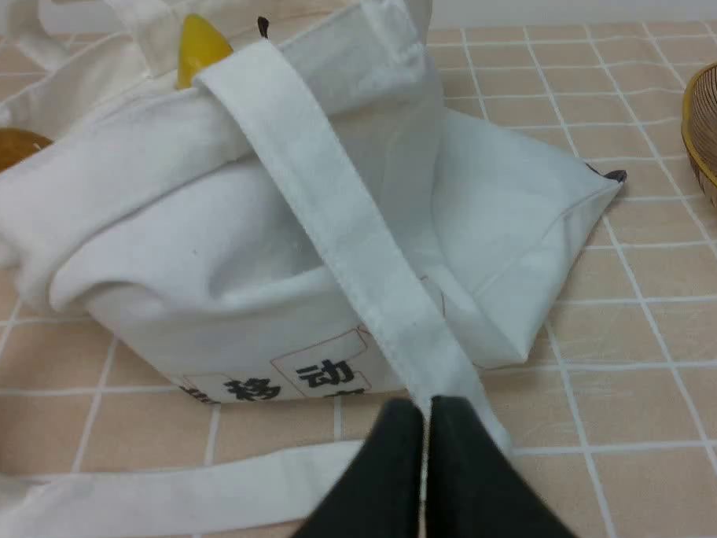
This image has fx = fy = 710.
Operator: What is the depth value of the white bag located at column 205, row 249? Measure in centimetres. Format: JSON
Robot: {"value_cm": 20.6}
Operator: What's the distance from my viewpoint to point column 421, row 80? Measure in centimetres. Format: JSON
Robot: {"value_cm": 26.1}
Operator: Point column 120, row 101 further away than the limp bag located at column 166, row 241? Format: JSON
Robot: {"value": true}
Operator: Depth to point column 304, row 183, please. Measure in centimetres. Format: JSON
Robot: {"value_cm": 19.0}
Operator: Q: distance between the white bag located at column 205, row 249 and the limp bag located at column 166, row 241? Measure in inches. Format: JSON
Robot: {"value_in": 0.4}
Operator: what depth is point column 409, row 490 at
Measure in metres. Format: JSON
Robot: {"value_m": 0.086}
